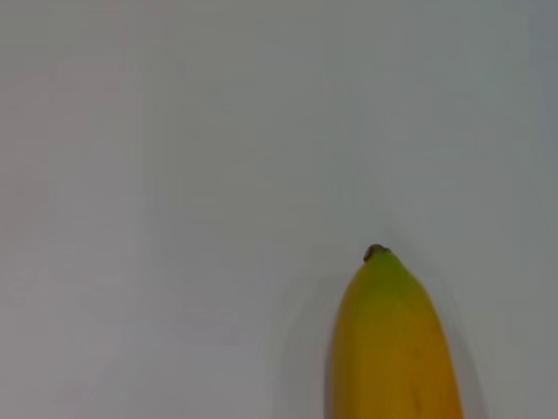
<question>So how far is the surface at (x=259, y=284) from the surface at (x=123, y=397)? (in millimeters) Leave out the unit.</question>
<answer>57</answer>
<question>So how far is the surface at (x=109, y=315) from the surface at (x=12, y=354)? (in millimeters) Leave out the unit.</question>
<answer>32</answer>
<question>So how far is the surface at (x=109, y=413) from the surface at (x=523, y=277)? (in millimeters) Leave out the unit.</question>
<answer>142</answer>
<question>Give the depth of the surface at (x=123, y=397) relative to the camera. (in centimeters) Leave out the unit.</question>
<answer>20.2</answer>
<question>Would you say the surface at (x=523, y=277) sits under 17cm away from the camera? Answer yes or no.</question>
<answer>no</answer>
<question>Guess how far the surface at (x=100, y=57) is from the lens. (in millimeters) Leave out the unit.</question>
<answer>287</answer>
